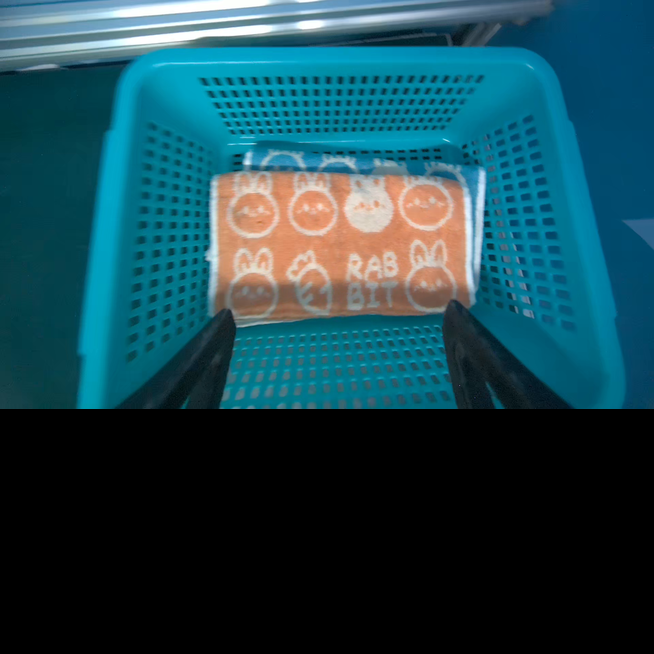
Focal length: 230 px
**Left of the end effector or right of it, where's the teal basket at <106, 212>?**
Left

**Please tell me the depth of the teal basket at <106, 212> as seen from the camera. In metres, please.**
0.155 m

